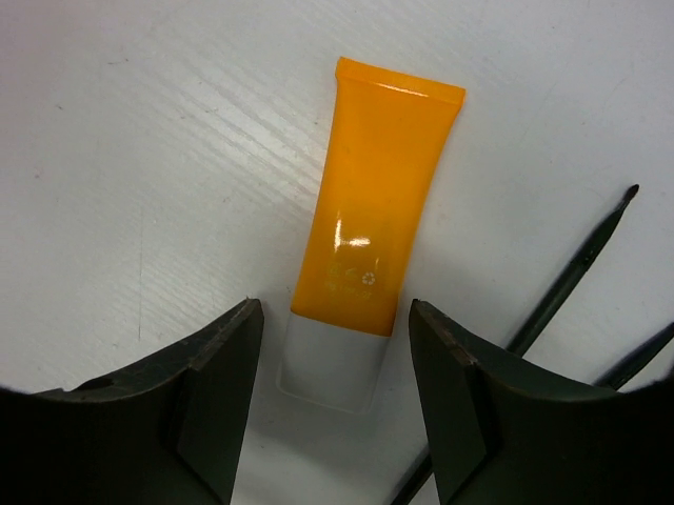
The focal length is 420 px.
Q1. Which sits further from the lens, the spot at (258, 330) or the spot at (127, 472)?
A1. the spot at (258, 330)

Q2. Checking: how far is the spot at (631, 124) from my camera right now, in cm?
A2. 15.1 cm

Q3. The spot at (319, 365) — depth, in cm?
A3. 14.2 cm

Q4. Say the depth of the spot at (603, 211). I need it in cm.
A4. 15.2 cm

Q5. Please report the distance between the lens and the spot at (204, 290). I need it in cm.
A5. 15.0 cm

Q6. Distance from camera to the spot at (67, 277): does it exceed 36 cm?
A6. no

Q7. So how far is the spot at (258, 330) from the spot at (603, 211), in cm?
A7. 13.3 cm

